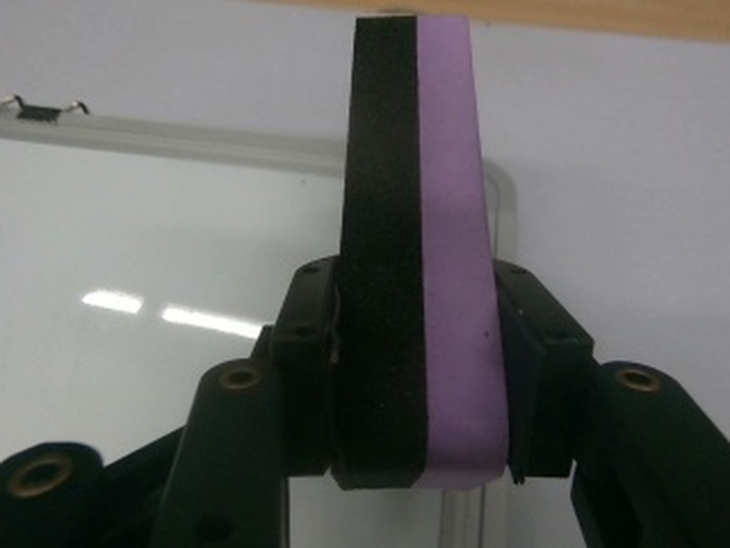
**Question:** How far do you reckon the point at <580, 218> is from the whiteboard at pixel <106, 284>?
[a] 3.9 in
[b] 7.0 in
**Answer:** b

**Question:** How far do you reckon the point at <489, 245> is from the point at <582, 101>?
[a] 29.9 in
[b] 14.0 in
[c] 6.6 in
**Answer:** c

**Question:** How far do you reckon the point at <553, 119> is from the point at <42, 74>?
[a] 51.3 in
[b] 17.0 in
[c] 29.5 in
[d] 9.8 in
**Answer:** d

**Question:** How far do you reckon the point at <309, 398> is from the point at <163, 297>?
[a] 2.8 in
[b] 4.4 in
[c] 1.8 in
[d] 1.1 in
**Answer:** b

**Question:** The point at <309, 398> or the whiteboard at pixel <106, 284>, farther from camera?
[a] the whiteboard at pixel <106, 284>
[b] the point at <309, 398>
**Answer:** a

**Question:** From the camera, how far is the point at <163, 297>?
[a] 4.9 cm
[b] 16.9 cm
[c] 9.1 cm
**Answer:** b

